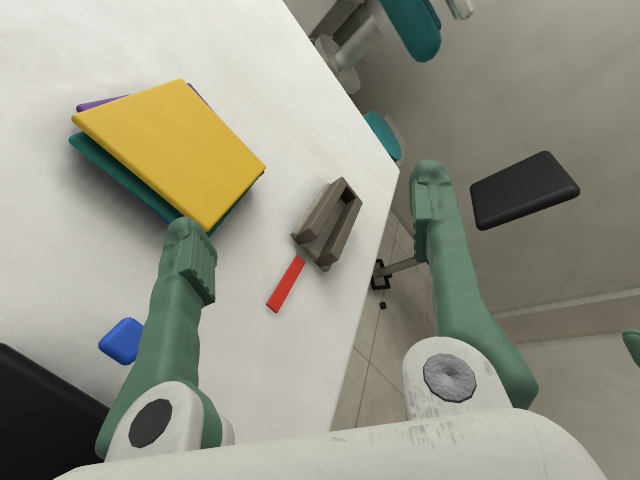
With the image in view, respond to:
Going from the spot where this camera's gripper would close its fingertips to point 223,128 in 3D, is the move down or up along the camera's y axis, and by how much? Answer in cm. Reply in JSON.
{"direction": "up", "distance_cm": 11.5}

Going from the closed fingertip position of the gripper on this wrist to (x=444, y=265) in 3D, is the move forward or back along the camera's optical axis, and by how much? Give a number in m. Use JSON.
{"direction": "back", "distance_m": 0.058}

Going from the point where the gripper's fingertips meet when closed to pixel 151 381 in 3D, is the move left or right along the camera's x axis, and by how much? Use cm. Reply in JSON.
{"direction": "left", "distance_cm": 3.6}

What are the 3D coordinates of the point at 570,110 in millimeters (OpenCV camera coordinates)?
(1642, -849, 1762)

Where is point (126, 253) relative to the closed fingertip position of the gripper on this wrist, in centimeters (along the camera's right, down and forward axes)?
(-15.8, 2.5, 9.4)

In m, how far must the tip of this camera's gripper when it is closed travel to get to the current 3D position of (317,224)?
0.237

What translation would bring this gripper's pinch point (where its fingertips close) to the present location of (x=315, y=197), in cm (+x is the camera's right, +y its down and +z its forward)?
(0.0, -5.9, 32.4)

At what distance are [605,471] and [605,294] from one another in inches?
54.22

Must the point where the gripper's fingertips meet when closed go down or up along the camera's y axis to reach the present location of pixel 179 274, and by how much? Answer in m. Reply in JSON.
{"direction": "down", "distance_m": 0.026}

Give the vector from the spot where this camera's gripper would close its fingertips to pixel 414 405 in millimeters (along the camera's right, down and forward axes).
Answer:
(25, 44, -85)

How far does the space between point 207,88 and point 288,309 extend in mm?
320

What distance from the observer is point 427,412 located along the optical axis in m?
0.049

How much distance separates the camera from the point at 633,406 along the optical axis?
7.039ft

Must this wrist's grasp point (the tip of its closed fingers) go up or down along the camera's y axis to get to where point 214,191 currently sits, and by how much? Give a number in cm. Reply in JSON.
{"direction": "up", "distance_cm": 3.5}

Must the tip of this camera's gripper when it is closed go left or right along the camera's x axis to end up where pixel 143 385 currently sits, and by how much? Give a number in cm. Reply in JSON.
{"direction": "left", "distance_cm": 3.8}

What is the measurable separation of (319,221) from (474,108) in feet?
6.932

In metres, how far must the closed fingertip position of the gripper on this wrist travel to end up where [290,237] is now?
0.247

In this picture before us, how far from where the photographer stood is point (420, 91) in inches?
77.62

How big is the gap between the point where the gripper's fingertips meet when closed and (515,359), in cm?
10.1

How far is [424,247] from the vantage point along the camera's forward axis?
0.331 ft
